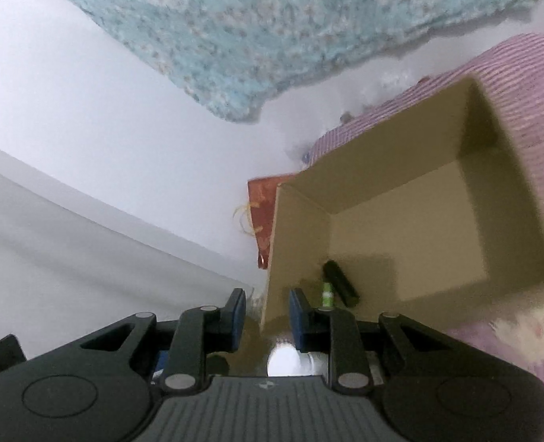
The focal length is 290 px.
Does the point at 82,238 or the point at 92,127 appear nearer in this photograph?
the point at 92,127

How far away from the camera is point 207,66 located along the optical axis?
3.039 ft

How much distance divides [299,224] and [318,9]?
0.661 metres

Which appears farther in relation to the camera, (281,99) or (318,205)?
(281,99)

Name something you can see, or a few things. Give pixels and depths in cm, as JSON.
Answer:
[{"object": "cylinder", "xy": [341, 283], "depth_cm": 37.0}]

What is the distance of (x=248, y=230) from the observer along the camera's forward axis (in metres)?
1.003

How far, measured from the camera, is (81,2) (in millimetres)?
649

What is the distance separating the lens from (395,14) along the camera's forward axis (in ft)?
2.040

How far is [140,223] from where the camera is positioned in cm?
83.6

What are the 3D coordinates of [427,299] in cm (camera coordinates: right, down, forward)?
(17.1, 8.5, 28.7)

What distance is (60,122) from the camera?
67.1 centimetres

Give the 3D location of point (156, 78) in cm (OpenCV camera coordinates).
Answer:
(-41.1, -51.3, 92.4)

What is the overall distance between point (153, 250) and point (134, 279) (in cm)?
13.7

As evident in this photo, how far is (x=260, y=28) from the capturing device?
758 millimetres

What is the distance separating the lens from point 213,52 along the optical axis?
86.5 centimetres

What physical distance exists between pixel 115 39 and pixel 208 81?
400 millimetres

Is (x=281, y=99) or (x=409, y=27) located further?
(x=281, y=99)

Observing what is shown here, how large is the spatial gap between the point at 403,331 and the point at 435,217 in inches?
11.52
